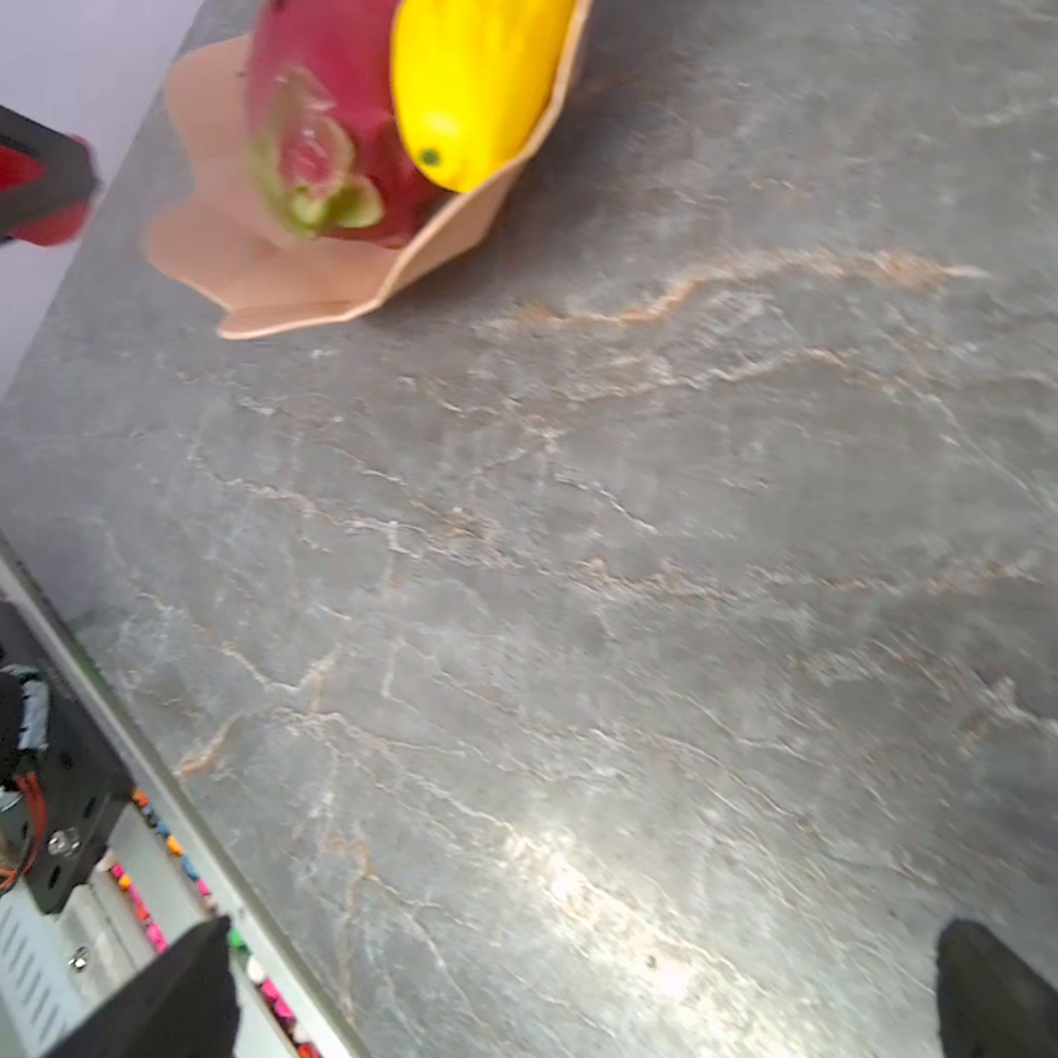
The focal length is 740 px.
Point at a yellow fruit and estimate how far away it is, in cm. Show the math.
Location: (488, 1)
Opposite edges: (395, 23), (557, 66)
Apparent span = √((557 − 395)² + (66 − 23)²) = 168 px
True span ≈ 5.6 cm
Depth = focal length × true span ÷ apparent span = 740 × 5.6 ÷ 168 = 24.7 cm
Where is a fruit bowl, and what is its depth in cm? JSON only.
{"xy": [283, 283], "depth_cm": 33.5}
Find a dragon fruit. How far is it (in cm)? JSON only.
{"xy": [342, 183], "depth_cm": 28.5}
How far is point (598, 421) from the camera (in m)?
0.271
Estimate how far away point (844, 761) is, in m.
0.202
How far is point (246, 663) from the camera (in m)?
0.335
